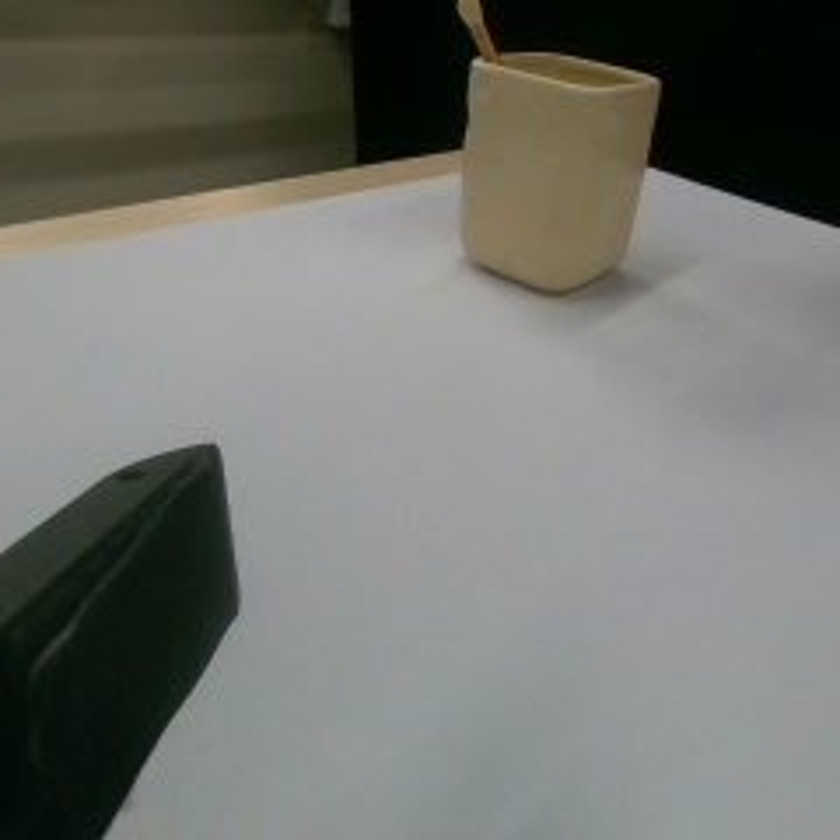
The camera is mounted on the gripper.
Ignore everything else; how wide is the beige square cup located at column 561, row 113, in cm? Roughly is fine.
Somewhere near 9 centimetres.
